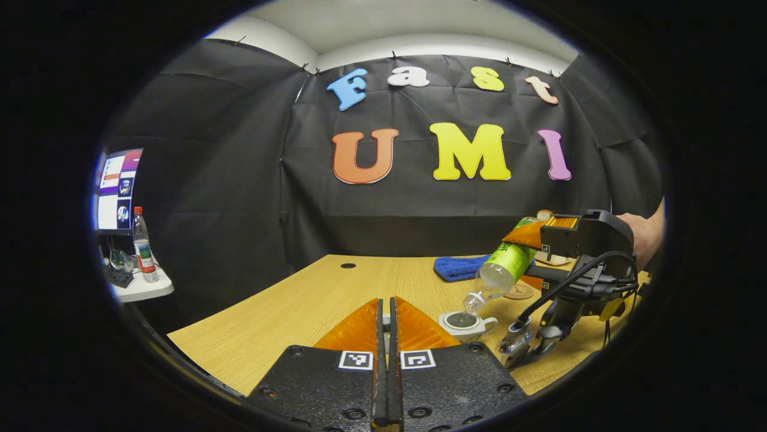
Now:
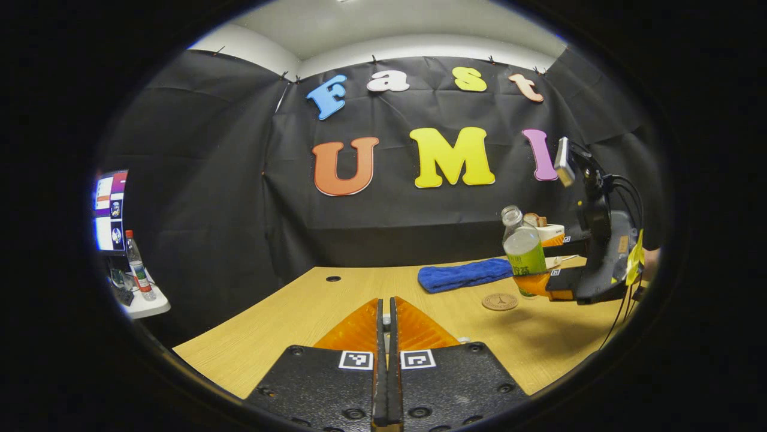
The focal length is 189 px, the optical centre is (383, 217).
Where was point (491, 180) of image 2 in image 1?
[507, 176]
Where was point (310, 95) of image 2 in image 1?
[331, 86]
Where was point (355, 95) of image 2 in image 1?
[375, 88]
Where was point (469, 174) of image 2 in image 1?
[486, 169]
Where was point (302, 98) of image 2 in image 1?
[322, 89]
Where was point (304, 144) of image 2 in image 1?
[324, 133]
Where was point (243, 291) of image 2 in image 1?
[252, 277]
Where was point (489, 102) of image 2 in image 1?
[506, 102]
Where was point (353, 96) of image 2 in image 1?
[374, 89]
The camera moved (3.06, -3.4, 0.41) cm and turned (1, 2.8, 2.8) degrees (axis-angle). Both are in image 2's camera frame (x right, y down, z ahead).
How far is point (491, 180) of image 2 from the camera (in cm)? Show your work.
Same point in image 1: (507, 176)
Lens distortion: too large to triangulate
Depth by eye ≈ 65.8 cm
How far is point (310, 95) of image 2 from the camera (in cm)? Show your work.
Same point in image 1: (331, 86)
Lens distortion: too large to triangulate
Depth by eye ≈ 81.5 cm
